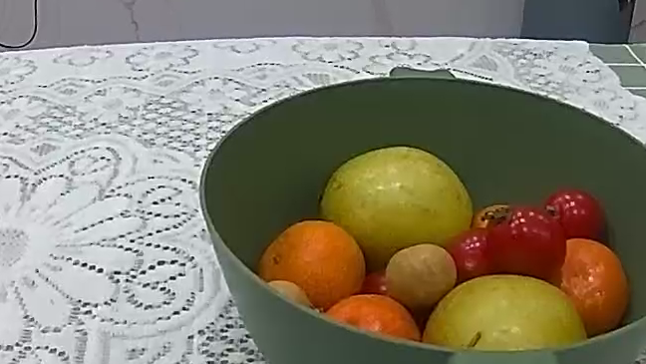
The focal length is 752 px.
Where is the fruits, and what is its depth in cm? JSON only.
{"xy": [437, 259], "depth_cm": 29.6}
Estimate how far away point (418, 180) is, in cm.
33.0
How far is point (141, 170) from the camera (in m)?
0.447
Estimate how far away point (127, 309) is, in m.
0.341
